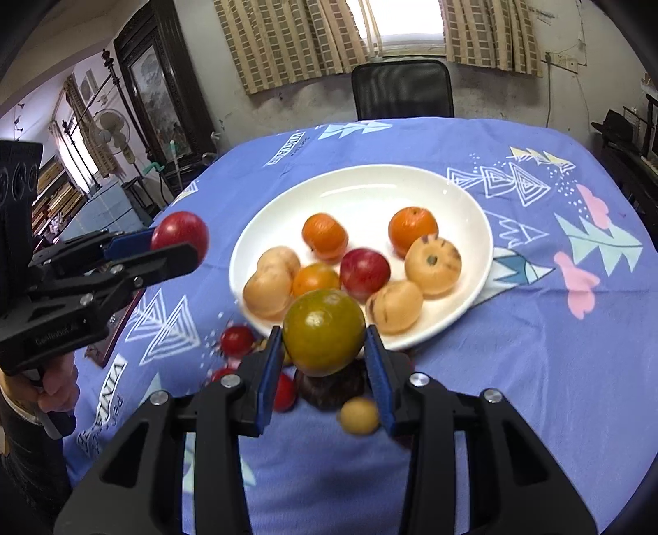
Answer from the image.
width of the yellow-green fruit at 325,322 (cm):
3.8
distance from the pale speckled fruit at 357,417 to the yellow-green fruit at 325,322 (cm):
7.7
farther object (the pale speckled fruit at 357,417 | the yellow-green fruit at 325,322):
pale speckled fruit
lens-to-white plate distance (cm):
30.5
